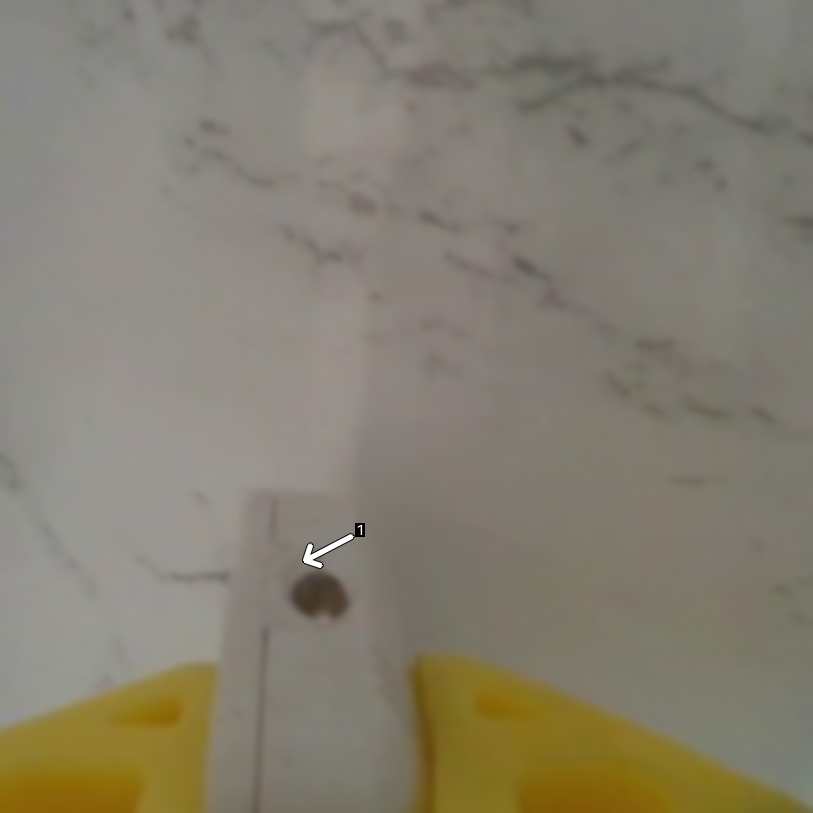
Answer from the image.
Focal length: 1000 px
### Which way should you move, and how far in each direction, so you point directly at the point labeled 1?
0.001 m to the left / 0.018 m up.

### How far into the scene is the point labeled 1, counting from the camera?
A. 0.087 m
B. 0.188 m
A

